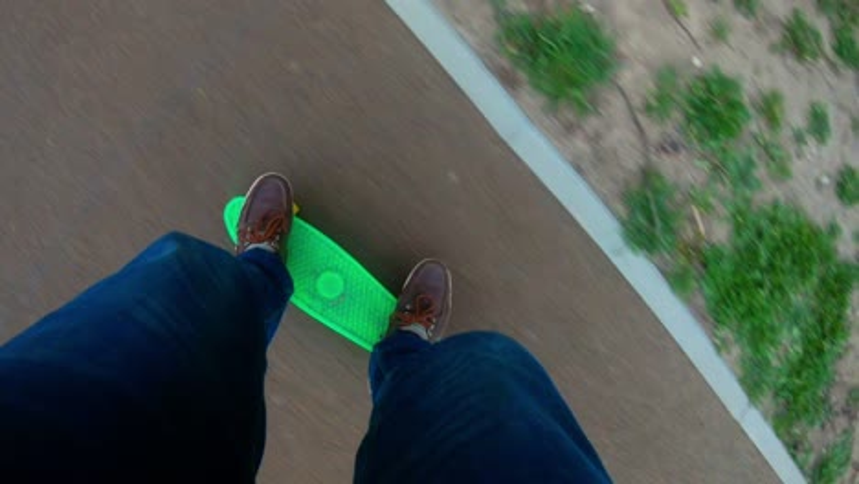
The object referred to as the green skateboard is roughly 0.5 m long.
